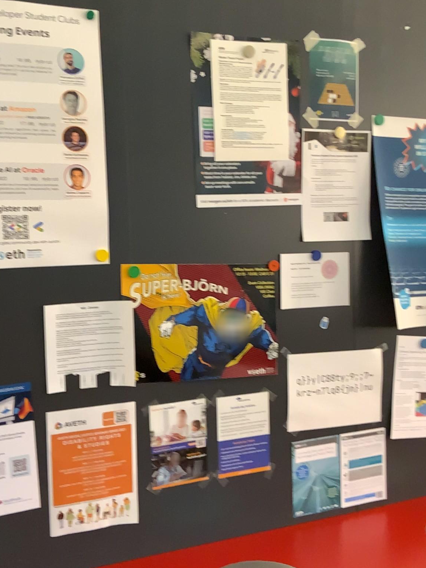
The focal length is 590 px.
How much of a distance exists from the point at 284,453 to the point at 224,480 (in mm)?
185

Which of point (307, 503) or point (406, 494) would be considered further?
point (406, 494)

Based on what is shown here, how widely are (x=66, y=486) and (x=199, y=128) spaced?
92cm

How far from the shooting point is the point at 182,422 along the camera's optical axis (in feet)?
4.90

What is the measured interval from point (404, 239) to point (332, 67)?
0.52 meters

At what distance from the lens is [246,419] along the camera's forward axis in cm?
156

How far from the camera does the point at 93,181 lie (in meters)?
1.36

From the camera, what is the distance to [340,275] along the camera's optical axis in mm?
1629

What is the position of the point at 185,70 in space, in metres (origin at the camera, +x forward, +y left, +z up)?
(1.43, 0.07, 0.52)

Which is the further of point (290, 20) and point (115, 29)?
point (290, 20)

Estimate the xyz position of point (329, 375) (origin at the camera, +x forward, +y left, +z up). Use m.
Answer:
(1.64, -0.32, -0.25)

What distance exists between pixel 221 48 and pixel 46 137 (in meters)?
0.49

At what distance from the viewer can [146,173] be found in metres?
1.41

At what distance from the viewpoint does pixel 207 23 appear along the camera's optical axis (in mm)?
1439

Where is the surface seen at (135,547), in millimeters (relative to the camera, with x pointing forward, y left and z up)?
(1462, 192, -649)

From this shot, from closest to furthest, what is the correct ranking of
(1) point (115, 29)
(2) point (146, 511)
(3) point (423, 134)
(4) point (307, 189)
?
(1) point (115, 29)
(2) point (146, 511)
(4) point (307, 189)
(3) point (423, 134)

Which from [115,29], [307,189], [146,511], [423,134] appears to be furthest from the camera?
[423,134]

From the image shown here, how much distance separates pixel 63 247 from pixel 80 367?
0.93ft

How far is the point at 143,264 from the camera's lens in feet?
4.69

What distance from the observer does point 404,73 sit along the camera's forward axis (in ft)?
5.46

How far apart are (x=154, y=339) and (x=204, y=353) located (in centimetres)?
14

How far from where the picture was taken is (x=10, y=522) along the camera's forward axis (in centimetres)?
135
